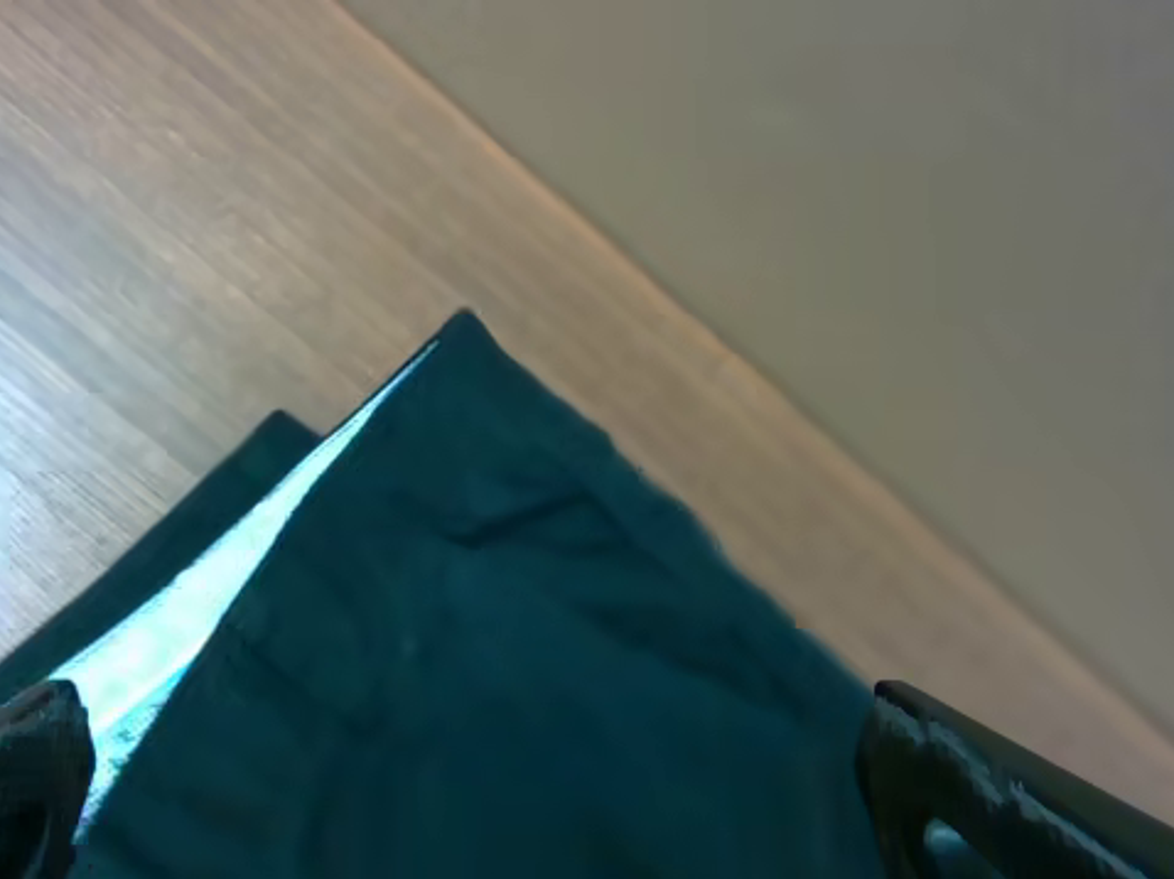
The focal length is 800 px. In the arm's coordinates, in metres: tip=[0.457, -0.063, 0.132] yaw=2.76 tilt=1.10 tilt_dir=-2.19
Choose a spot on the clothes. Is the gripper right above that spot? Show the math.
Clothes: at (482, 565)
Going straight down, the gripper lands at: (241, 858)
Offset right in the image ~ 0.066 m
Offset up in the image ~ 0.096 m
Image right, in the arm's axes = (cos(yaw), sin(yaw)) = (cos(2.76), sin(2.76)) = (-0.928, 0.372)
Image up, in the arm's axes = (-sin(yaw), cos(yaw)) = (-0.372, -0.928)
Move = offset right * image right + offset up * image up = 0.066 * (-0.928, 0.372) + 0.096 * (-0.372, -0.928) = (-0.097, -0.065) m
Goal = tip + move = (0.457, -0.063) + (-0.097, -0.065) = (0.360, -0.128) m
Length of the move = sqrt((-0.097)**2 + (-0.065)**2) = 0.117 m
Lined up (within 0.02 m)? 0.117 >= 0.02, so no
